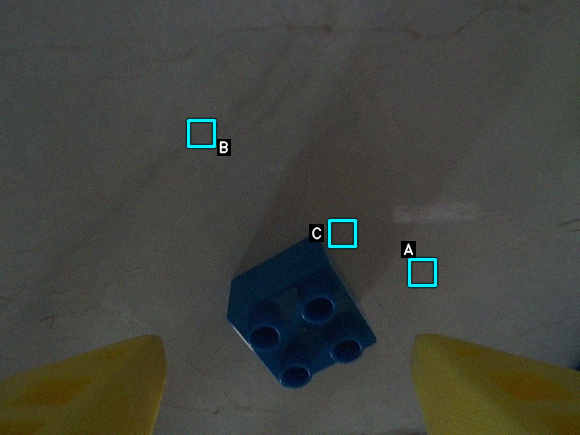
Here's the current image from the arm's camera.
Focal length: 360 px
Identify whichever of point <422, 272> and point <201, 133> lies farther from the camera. Point <422, 272>
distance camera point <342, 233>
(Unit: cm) 10.9 cm
